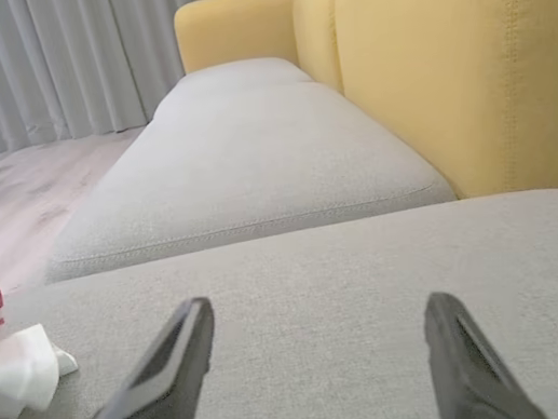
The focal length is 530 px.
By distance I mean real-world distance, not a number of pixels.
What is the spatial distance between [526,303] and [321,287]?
13.6 centimetres

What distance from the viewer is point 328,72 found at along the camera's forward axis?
1842mm

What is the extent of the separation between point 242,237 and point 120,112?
337.3 cm

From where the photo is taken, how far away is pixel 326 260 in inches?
16.34

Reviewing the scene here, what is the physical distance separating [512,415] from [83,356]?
0.316m

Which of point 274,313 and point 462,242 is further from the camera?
point 462,242

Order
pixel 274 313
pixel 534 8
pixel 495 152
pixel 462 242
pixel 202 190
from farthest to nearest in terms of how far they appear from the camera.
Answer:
pixel 202 190 > pixel 495 152 > pixel 534 8 > pixel 462 242 > pixel 274 313

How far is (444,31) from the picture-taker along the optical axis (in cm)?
72.6

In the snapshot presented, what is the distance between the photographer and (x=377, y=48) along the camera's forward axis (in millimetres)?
1141

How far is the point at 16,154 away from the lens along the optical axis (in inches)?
143.71

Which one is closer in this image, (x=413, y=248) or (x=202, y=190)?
(x=413, y=248)

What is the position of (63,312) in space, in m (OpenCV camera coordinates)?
(-0.165, 0.080, 0.411)

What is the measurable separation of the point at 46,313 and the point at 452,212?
355 millimetres

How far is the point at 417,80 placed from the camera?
2.860ft

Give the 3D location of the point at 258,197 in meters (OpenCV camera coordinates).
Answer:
(-0.026, -0.015, 0.708)

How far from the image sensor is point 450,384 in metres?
0.084

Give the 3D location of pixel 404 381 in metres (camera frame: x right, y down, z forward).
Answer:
(0.065, 0.090, 0.266)

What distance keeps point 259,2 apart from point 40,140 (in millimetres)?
1933

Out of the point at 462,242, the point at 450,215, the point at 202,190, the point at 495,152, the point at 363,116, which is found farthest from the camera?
the point at 363,116

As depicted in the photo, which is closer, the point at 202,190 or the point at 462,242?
the point at 462,242

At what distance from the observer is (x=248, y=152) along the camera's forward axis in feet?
2.814

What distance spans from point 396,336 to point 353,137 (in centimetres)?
61.2

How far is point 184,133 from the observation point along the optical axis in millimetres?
1132
